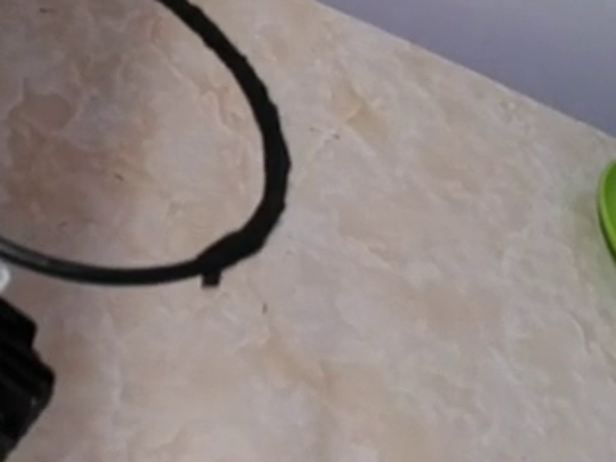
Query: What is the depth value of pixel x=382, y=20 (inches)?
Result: about 28 inches
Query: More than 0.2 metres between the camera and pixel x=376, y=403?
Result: yes
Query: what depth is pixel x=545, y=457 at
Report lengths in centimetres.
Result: about 48 centimetres
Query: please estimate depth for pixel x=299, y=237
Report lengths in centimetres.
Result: about 50 centimetres
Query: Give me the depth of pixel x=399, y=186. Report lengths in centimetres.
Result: about 56 centimetres
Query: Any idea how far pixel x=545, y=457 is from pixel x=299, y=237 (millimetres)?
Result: about 162 millimetres
